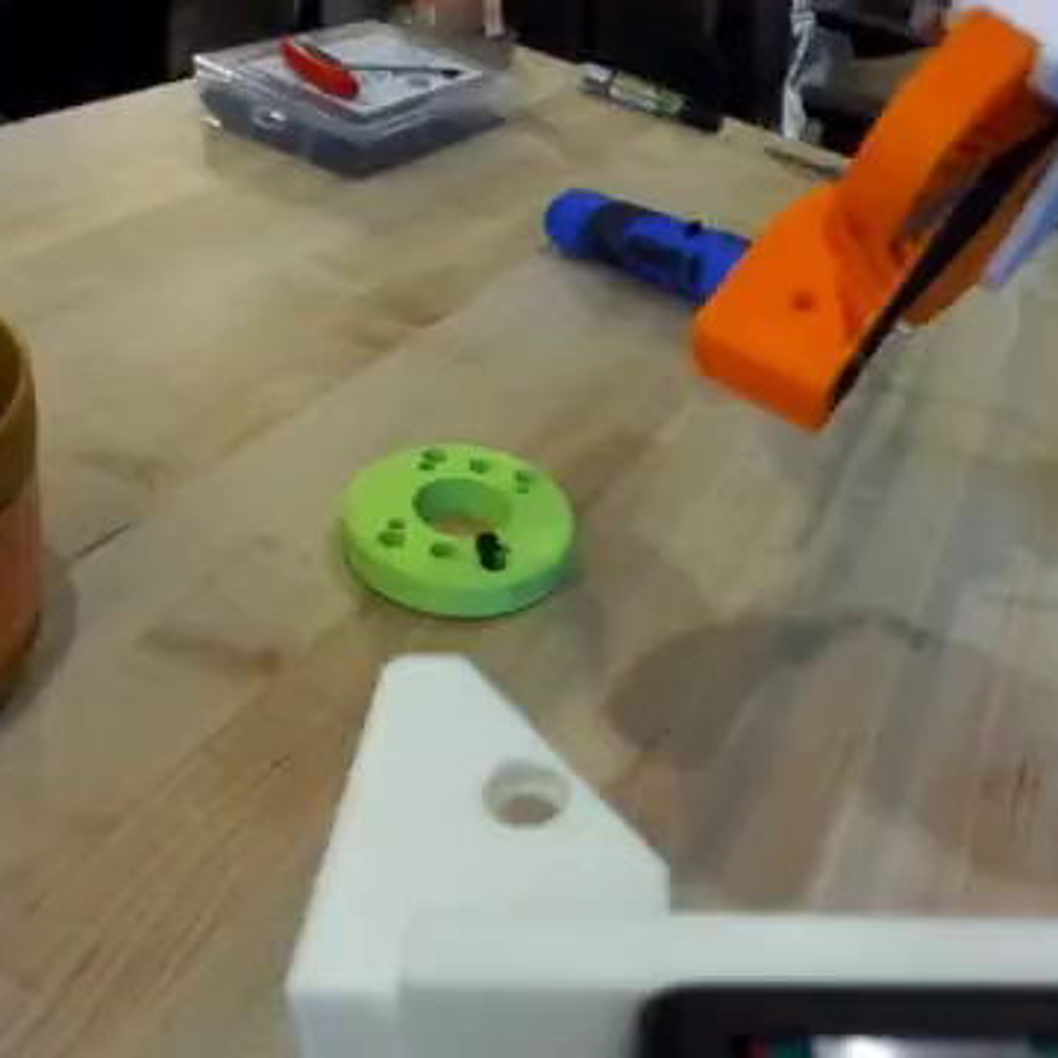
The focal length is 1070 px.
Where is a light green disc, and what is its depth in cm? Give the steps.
Pixel: (456, 515)
Edge pixels: (342, 530), (574, 530)
Size in the image = 574 − 342 = 232 px
Physical size ≈ 8.7 cm
Depth = focal length × physical size ÷ size in the image = 1070 × 8.7 ÷ 232 = 40.1 cm
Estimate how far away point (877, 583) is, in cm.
46.8
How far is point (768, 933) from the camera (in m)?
0.082
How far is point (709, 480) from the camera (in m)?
0.504
